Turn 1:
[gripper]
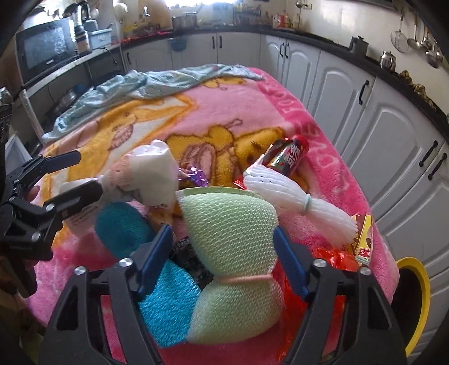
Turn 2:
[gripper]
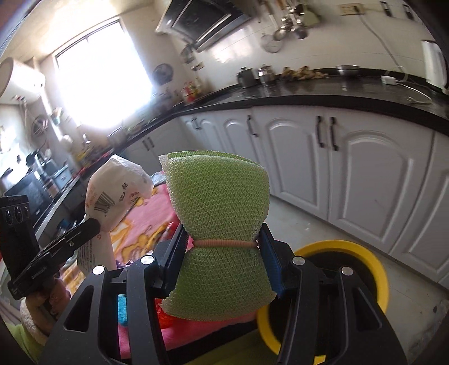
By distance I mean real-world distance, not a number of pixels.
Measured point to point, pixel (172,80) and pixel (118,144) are 119.5 cm apart.
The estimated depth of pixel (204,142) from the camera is 157.1 cm.
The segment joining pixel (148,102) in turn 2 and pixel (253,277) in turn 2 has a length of 242.3 cm.
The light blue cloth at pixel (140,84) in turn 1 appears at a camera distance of 42.3 cm.
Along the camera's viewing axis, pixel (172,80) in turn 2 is 200.9 cm out.
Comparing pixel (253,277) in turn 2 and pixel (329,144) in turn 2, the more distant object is pixel (329,144) in turn 2.
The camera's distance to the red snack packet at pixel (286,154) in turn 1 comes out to 21.6 cm.
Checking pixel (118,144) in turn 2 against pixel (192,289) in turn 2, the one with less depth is pixel (192,289) in turn 2.
